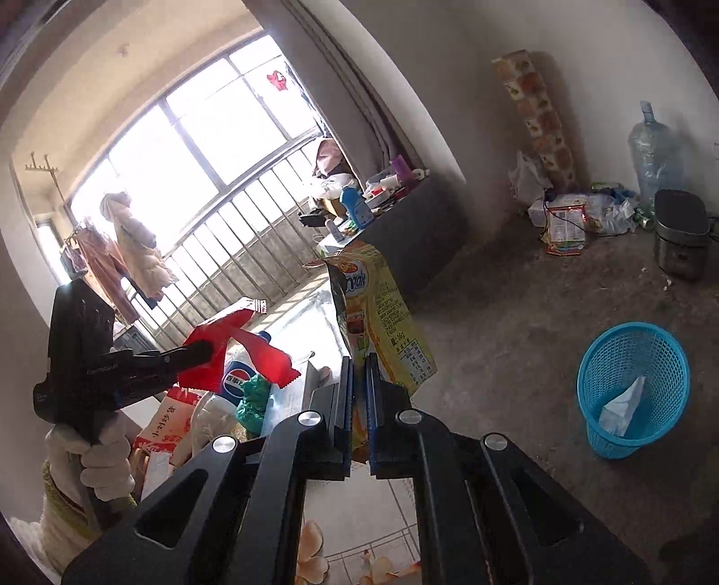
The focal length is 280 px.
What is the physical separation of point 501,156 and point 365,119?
2.449 feet

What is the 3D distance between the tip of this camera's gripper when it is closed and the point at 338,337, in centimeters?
31.1

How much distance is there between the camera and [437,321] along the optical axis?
1.075m

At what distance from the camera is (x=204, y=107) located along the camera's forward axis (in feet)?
6.220

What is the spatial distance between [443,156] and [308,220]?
107.4 centimetres

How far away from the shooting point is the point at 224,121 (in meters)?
2.028

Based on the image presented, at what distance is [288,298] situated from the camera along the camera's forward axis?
7.965 ft

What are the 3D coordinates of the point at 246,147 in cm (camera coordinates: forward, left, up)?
(219.6, 103.5, 142.2)

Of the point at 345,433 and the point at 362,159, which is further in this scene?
the point at 362,159

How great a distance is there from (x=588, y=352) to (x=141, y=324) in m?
3.201

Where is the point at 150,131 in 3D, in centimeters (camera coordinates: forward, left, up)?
(174.9, 199.8, 160.9)

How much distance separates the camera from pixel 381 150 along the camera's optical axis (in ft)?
4.552

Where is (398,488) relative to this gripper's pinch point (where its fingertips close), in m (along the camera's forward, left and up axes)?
(0.063, -0.035, -0.125)

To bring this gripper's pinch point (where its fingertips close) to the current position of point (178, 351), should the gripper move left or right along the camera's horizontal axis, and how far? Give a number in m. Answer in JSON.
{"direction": "left", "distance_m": 0.135}

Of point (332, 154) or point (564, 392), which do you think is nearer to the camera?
point (564, 392)

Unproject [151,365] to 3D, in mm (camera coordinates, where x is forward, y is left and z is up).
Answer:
(157, 149, -49)

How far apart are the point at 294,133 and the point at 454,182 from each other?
1.836 m

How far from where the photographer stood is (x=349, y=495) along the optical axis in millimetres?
208

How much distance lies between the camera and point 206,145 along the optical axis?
2.041 meters

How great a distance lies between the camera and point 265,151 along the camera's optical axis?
227.1 cm

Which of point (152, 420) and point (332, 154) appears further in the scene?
point (332, 154)

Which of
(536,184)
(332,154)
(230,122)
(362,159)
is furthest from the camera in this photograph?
(230,122)

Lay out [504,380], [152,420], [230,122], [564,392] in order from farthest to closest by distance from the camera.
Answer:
[230,122], [504,380], [564,392], [152,420]

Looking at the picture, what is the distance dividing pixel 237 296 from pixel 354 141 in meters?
1.795

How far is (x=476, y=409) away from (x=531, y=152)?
1310 mm

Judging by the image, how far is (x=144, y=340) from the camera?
1.645m

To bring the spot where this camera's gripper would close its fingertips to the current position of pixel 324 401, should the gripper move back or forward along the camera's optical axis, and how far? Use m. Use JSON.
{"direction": "back", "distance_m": 0.039}
